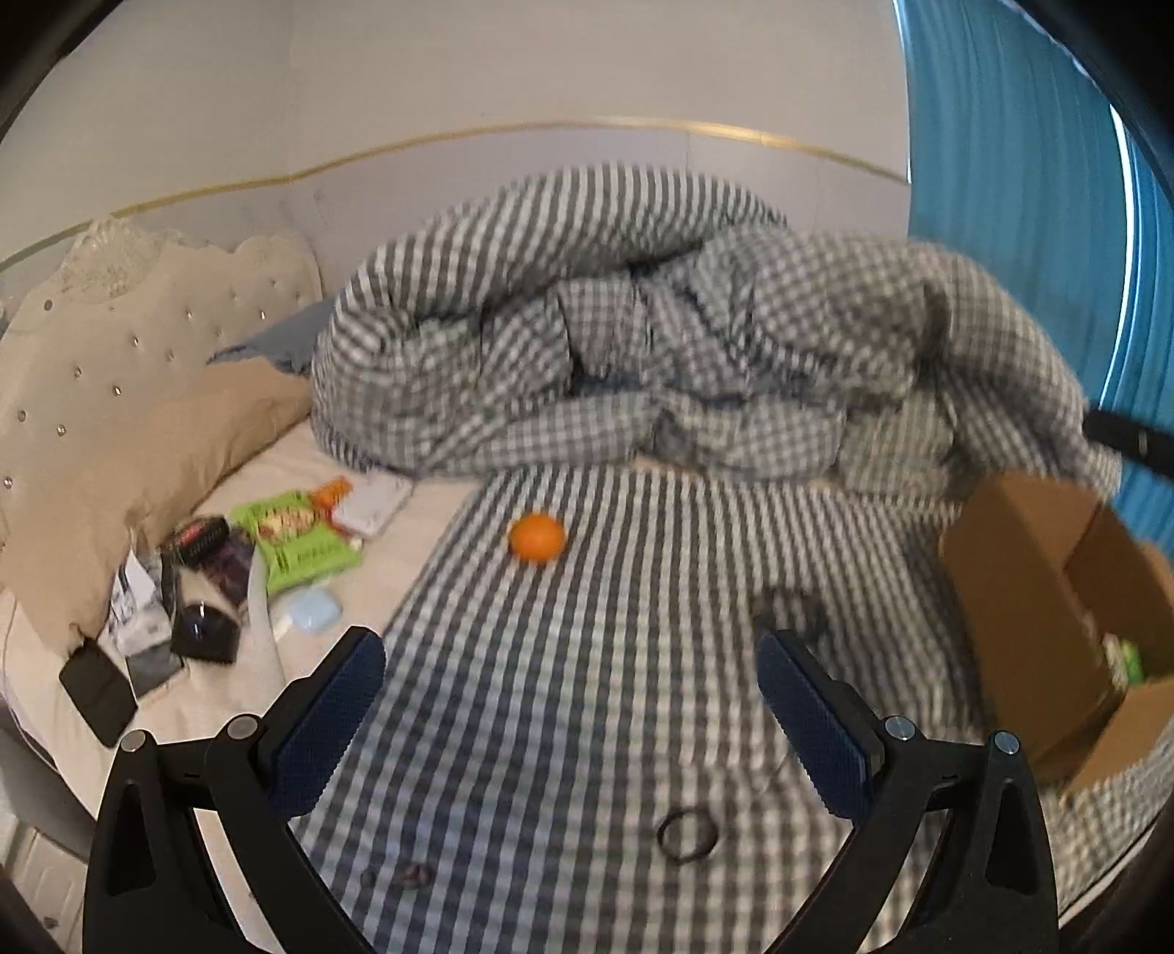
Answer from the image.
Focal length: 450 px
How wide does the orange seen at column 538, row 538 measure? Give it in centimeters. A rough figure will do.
The orange seen at column 538, row 538: about 6 cm.
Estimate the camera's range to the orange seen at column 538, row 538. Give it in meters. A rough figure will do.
Looks like 0.44 m.
